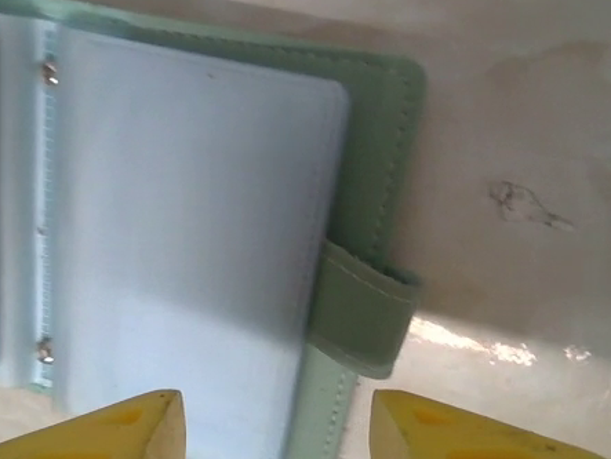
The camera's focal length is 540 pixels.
**What's the distance between the point at (548,15) and the closing strap located at (364,313)? Round it.**
6 cm.

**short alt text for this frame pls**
Open green binder below yellow gripper fingers

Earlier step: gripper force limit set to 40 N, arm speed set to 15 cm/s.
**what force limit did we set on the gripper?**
40 N

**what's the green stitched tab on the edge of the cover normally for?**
fastening the cover shut

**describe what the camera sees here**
An open green stitched binder with pale bluish leaves and a strap lies on a light, marked surface, with two yellow gripper fingertips at the bottom edge.

